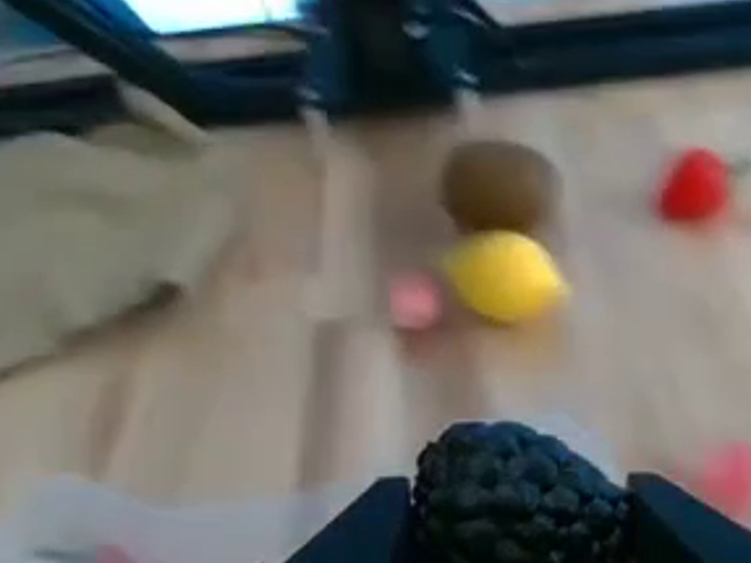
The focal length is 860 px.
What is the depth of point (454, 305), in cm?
44.7
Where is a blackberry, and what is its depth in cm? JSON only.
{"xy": [522, 511], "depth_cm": 9.8}
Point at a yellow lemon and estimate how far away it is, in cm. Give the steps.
Location: (498, 265)
Opposite edges: (461, 297), (547, 254)
Apparent size = √((547 - 461)² + (297 - 254)²) = 96 px
Actual size ≈ 4.7 cm
Depth = focal length × actual size / apparent size = 860 × 4.7 / 96 = 42.1 cm
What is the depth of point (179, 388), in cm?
41.8
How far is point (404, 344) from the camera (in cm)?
42.8
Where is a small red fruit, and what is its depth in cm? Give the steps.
Location: (697, 184)
Opposite edges: (694, 150), (694, 218)
Apparent size = 218 - 150 = 68 px
Actual size ≈ 3.7 cm
Depth = focal length × actual size / apparent size = 860 × 3.7 / 68 = 46.8 cm
